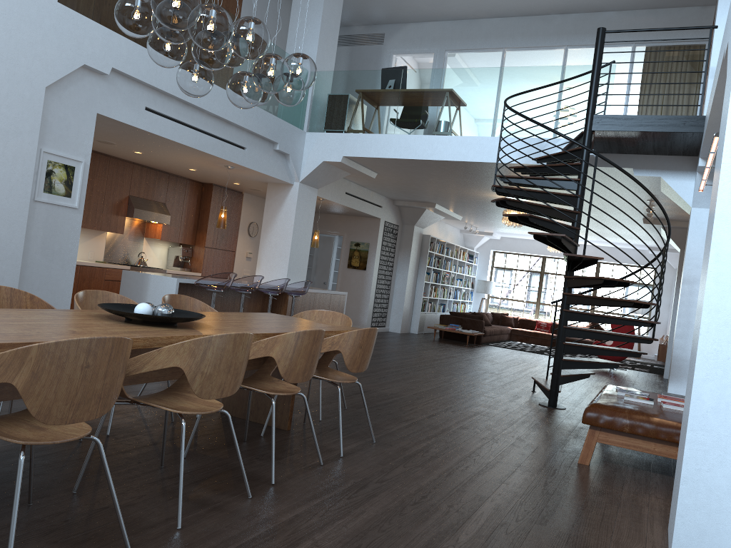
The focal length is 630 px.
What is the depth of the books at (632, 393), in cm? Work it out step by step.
Edges: (615, 391), (649, 395)
Actual size ≈ 29.2 cm
Size in pixels = sqrt((649 - 615)^2 + (395 - 391)^2) = 34 px
Depth = focal length * actual size / size in pixels = 630 * 29.2 / 34 = 541.1 cm
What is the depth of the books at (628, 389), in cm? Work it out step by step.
Edges: (615, 388), (641, 391)
Actual size ≈ 23.5 cm
Size in pixels = sqrt((641 - 615)^2 + (391 - 388)^2) = 26 px
Depth = focal length * actual size / size in pixels = 630 * 23.5 / 26 = 569.4 cm
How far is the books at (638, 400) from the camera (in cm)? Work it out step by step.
Edges: (624, 396), (653, 402)
Actual size ≈ 24.9 cm
Size in pixels = sqrt((653 - 624)^2 + (402 - 396)^2) = 30 px
Depth = focal length * actual size / size in pixels = 630 * 24.9 / 30 = 522.9 cm
